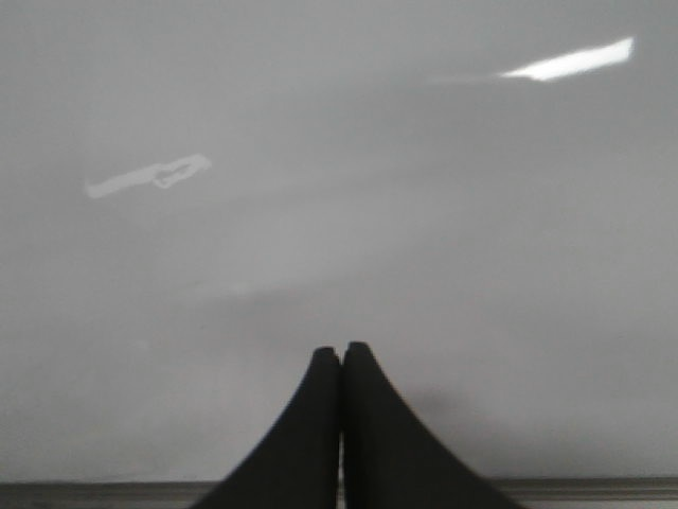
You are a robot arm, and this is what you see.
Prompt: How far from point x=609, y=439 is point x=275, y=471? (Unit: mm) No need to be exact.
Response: Approx. 174 mm

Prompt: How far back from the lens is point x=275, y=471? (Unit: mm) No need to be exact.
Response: Approx. 69 mm

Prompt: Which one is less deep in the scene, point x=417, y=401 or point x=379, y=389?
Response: Point x=379, y=389

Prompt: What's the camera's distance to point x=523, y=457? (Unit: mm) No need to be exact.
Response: Approx. 202 mm

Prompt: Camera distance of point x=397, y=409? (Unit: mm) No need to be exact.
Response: Approx. 85 mm

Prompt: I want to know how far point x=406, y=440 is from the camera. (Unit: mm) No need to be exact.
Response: Approx. 76 mm

